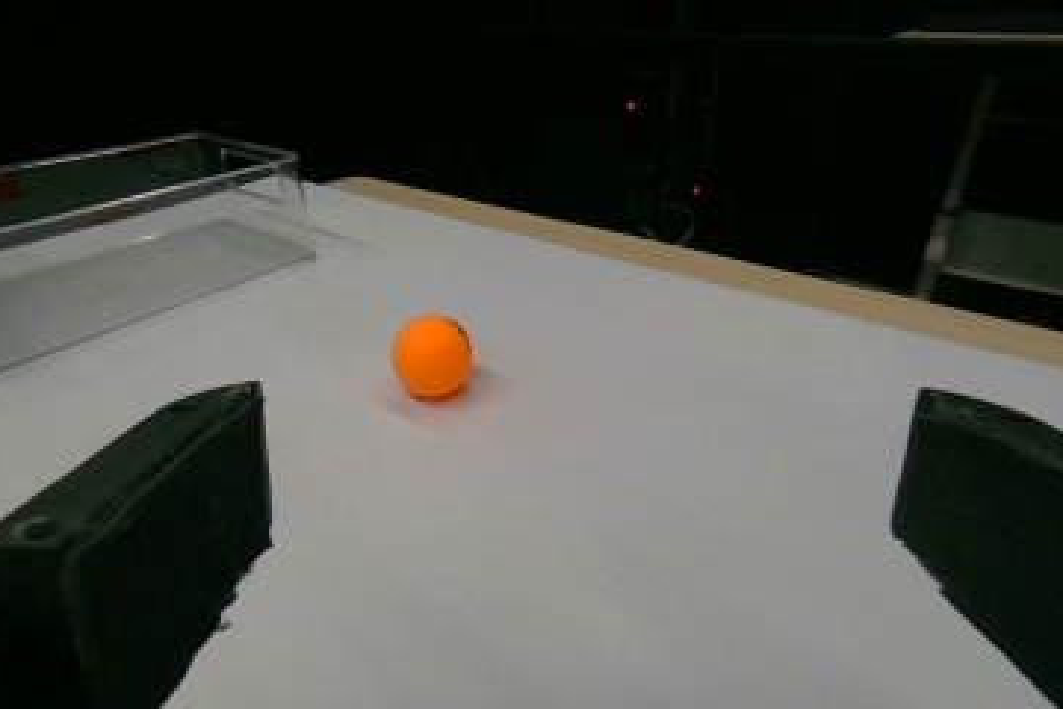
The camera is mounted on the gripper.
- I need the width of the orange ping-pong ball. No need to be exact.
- 0.04 metres.
